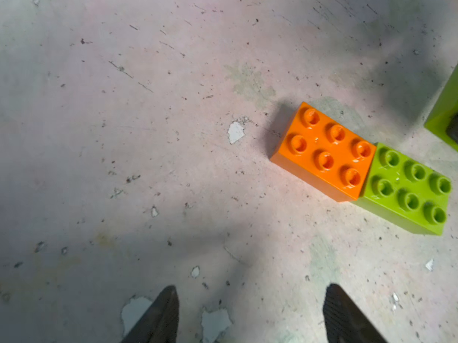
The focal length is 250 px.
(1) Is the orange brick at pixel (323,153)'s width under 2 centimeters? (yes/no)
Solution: No
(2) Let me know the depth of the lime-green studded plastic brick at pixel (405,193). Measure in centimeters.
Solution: Roughly 12.7 centimeters
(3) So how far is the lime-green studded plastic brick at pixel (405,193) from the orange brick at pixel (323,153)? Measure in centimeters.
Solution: Roughly 4.6 centimeters
